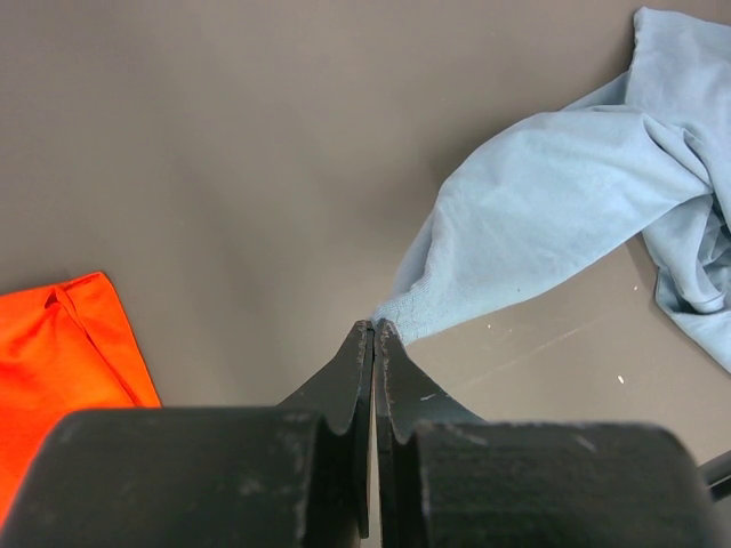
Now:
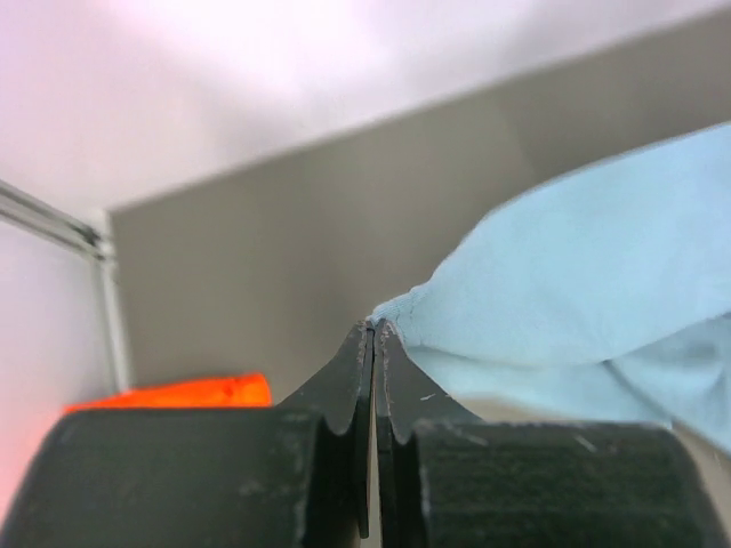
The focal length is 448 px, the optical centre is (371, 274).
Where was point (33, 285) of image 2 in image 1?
out of view
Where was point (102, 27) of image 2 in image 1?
out of view
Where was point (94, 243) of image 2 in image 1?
out of view
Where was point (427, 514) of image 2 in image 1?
on the gripper
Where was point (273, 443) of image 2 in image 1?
on the gripper
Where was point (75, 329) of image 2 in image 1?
out of view
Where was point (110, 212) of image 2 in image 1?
out of view
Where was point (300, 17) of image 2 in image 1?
out of view
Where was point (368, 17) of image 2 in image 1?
out of view
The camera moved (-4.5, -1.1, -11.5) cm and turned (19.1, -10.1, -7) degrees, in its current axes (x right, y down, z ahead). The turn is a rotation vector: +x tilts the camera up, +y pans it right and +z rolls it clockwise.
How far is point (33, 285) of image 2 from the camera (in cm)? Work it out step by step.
Same point in image 1: out of view, so can't triangulate
Depth ≈ 51.9 cm
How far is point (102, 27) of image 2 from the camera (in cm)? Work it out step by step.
Same point in image 1: out of view, so can't triangulate
Depth ≈ 36.9 cm
